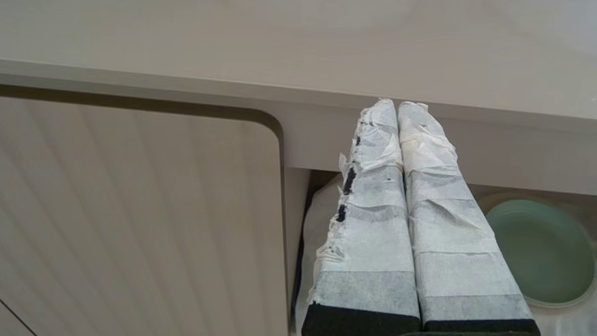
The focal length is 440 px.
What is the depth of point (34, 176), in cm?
43.2
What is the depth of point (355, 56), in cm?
39.2
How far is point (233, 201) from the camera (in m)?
0.44
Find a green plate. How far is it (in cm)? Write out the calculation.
Pixel: (543, 241)
Edge pixels: (522, 199), (574, 303)
Size in pixels = √((574 - 522)² + (303 - 199)²) = 116 px
True size ≈ 19.4 cm
Depth = focal length × true size / size in pixels = 440 × 19.4 / 116 = 73.6 cm
